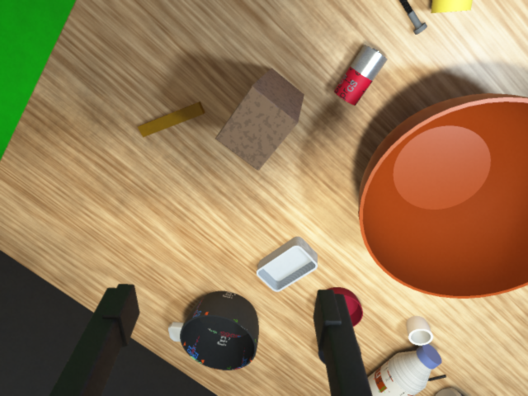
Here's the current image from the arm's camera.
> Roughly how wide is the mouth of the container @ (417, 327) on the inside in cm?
2.5 centimetres.
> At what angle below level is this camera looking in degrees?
62°.
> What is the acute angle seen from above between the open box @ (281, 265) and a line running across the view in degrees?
43°.
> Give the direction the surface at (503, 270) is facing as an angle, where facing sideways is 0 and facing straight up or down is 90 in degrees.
7°.
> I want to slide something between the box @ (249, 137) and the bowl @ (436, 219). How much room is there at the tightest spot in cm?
7.4 centimetres.
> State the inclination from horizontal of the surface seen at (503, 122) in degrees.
52°.
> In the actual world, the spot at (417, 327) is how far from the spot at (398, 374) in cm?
7.7 centimetres.
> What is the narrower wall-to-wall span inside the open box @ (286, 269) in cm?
3.9 centimetres.
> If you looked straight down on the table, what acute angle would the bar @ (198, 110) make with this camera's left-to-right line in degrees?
21°.
